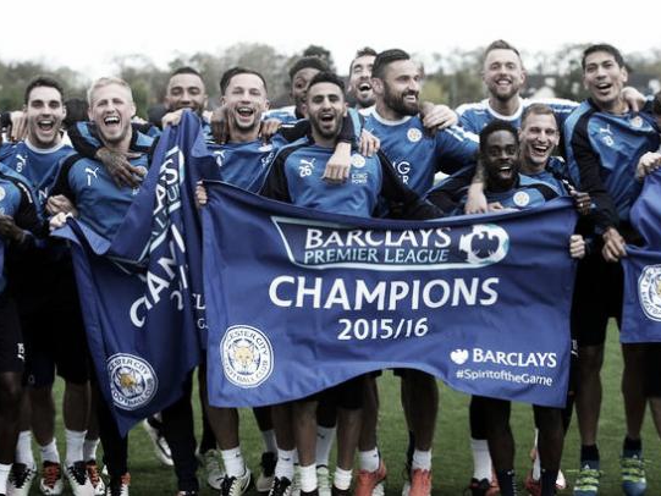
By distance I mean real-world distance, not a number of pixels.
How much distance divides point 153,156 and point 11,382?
1533 mm

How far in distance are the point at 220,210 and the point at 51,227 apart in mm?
1000

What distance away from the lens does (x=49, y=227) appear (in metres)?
7.20

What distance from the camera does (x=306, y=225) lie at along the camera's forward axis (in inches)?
269

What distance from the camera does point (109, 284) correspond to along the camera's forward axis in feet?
23.3

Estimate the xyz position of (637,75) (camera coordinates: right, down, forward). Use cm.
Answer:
(1956, -1103, 7736)

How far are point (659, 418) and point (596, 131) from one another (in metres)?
1.76

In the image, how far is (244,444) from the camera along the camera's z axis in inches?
373

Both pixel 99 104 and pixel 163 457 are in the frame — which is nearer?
pixel 99 104

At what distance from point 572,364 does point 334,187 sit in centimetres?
174

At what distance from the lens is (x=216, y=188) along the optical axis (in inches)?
272

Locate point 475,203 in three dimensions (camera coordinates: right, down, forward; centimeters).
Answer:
(83, -25, 693)

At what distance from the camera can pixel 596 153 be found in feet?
24.1

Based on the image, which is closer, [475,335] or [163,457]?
[475,335]

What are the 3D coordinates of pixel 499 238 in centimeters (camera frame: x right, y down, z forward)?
(95, -5, 685)

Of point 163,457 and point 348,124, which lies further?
point 163,457

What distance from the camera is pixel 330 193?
272 inches

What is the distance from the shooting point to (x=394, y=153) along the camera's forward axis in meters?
7.45

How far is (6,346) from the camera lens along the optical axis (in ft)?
22.5

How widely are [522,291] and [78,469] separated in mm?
3032

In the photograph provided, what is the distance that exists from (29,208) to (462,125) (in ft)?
9.08
